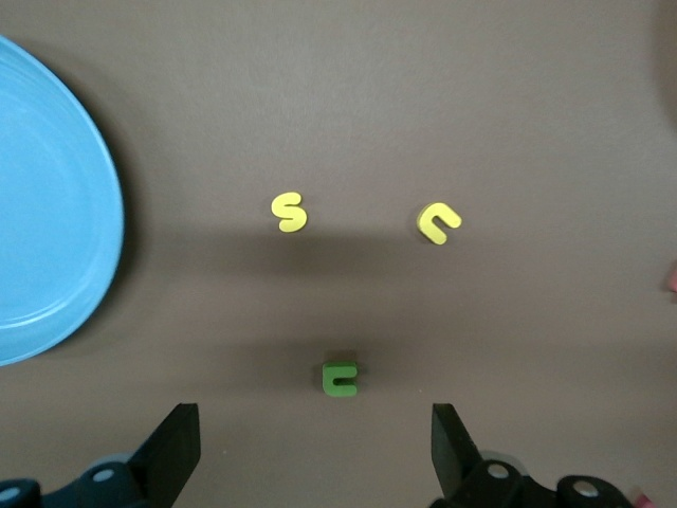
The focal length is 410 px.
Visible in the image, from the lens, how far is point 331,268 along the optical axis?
0.903 feet

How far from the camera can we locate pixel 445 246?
0.913 ft

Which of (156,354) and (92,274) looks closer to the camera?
(92,274)

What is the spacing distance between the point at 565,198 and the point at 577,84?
0.07 m

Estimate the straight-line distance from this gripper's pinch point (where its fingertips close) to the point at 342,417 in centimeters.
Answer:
14.6

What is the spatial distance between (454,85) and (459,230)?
0.303 feet

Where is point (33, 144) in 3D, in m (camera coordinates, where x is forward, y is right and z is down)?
(0.239, -0.181, -0.067)

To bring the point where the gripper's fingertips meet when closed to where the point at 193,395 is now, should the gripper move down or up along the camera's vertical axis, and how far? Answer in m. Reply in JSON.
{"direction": "down", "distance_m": 0.034}

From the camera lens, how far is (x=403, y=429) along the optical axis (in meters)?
0.31

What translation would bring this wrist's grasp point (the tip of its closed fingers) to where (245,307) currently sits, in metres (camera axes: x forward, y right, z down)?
(0.112, -0.054, -0.029)

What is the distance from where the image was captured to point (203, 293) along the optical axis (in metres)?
0.27

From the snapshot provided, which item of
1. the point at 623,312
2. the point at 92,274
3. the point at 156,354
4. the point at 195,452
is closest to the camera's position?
the point at 195,452

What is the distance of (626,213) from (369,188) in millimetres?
183

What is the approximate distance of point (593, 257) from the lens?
289mm

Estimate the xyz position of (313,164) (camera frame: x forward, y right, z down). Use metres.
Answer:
(0.260, -0.018, -0.060)

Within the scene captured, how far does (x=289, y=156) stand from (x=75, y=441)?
25.0 centimetres

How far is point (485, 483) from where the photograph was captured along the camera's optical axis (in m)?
0.10

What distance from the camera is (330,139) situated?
10.14 inches

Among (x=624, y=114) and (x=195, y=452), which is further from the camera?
(x=624, y=114)

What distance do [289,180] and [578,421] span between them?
286 millimetres

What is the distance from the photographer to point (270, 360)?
28.6cm

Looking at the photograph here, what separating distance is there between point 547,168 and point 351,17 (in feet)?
0.52

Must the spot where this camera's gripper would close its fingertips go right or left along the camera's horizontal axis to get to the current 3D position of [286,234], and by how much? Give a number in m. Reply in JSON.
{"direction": "left", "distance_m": 0.026}

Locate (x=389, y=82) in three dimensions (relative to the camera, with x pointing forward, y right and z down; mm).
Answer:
(253, 30, -109)

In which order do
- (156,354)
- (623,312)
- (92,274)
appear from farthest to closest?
(623,312), (156,354), (92,274)

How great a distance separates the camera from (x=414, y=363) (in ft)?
0.97

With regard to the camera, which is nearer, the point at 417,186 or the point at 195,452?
the point at 195,452
